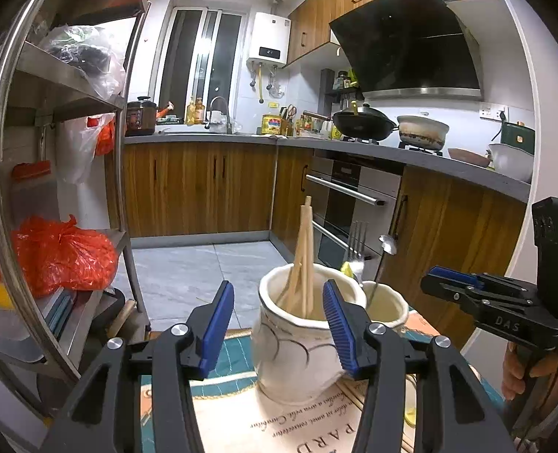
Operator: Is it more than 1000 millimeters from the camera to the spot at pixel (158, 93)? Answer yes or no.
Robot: Yes.
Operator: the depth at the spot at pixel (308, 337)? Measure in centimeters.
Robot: Approximately 14.1 centimeters.
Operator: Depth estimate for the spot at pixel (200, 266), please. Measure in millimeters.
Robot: Approximately 1333 millimeters.
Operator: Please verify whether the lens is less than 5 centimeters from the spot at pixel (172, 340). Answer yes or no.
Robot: No.
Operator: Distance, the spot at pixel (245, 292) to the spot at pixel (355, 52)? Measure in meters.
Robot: Approximately 1.619 meters.
